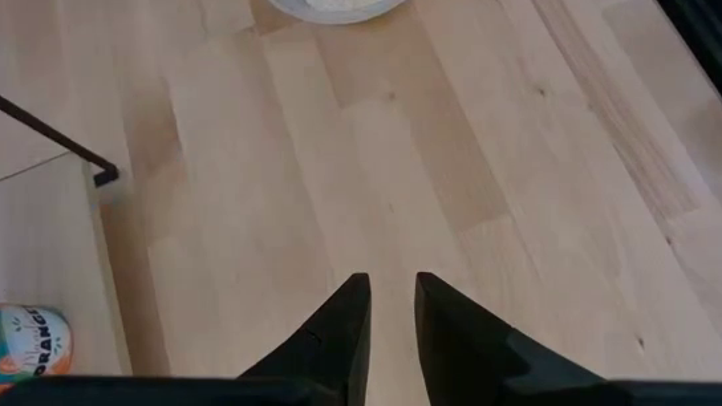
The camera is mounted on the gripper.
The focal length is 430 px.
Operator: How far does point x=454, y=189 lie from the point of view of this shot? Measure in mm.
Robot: 335 millimeters
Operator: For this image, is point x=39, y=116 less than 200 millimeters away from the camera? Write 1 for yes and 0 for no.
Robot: 0
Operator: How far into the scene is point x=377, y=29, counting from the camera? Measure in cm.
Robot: 38.4 centimeters
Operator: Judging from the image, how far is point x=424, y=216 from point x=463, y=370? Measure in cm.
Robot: 26.2 centimeters
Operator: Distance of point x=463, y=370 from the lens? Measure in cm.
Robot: 7.1 centimeters
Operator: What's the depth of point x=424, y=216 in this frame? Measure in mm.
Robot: 331 millimeters
